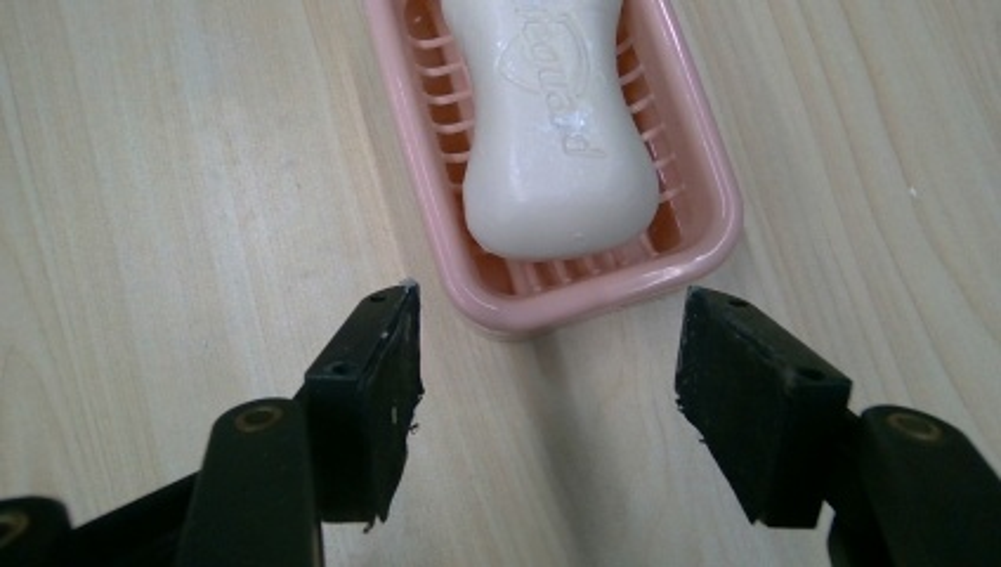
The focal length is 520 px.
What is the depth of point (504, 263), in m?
0.159
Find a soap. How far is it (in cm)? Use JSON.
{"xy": [555, 131], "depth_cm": 12.4}
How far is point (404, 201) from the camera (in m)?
0.171
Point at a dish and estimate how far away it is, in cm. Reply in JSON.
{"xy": [711, 178], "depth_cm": 14.0}
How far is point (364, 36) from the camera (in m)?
0.179
